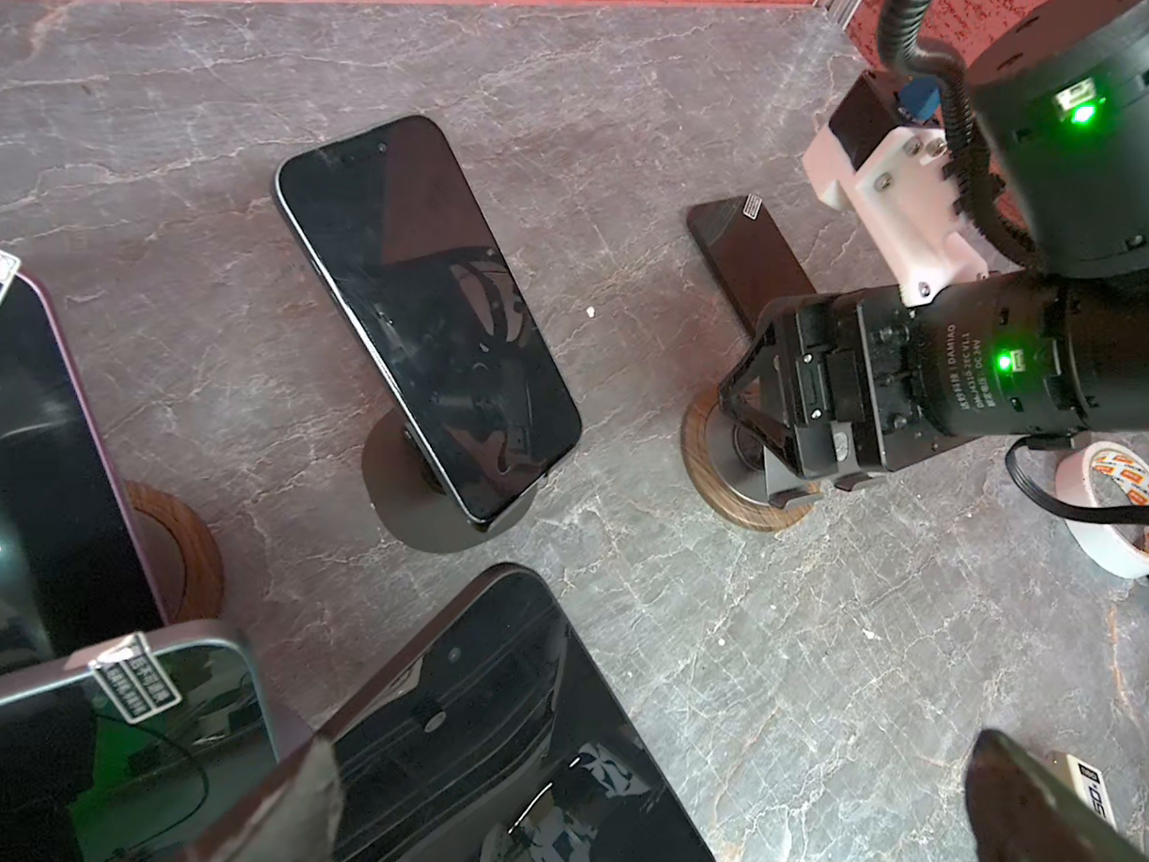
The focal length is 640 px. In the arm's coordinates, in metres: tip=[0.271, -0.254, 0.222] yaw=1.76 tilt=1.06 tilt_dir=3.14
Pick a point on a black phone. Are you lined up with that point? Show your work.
Black phone: at (375, 195)
Going straight down, the gripper lands at: (532, 803)
Error right in the picture ≈ -0.077 m
Error up in the picture ≈ 0.182 m
Picture right, in the arm's axes = (cos(yaw), sin(yaw)) = (cos(1.76), sin(1.76)) = (-0.188, 0.982)
Picture up, in the arm's axes = (-sin(yaw), cos(yaw)) = (-0.982, -0.188)
Move = error right · picture right + error up · picture up = -0.077 · (-0.188, 0.982) + 0.182 · (-0.982, -0.188) = (-0.164, -0.110) m
Target = tip + move = (0.271, -0.254) + (-0.164, -0.110) = (0.107, -0.364) m
Distance to move = √((-0.164)² + (-0.110)²) = 0.197 m
Lined up (within 0.02 m)? 0.197 ≥ 0.02, so no
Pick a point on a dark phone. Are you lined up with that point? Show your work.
Dark phone: at (744, 246)
Going straight down, the gripper lands at: (532, 803)
Error right in the picture ≈ 0.144 m
Error up in the picture ≈ 0.338 m
Picture right, in the arm's axes = (cos(yaw), sin(yaw)) = (cos(1.76), sin(1.76)) = (-0.188, 0.982)
Picture up, in the arm's axes = (-sin(yaw), cos(yaw)) = (-0.982, -0.188)
Move = error right · picture right + error up · picture up = 0.144 · (-0.188, 0.982) + 0.338 · (-0.982, -0.188) = (-0.359, 0.078) m
Target = tip + move = (0.271, -0.254) + (-0.359, 0.078) = (-0.088, -0.176) m
Distance to move = √((-0.359)² + 0.078²) = 0.367 m
Lined up (within 0.02 m)? 0.367 ≥ 0.02, so no
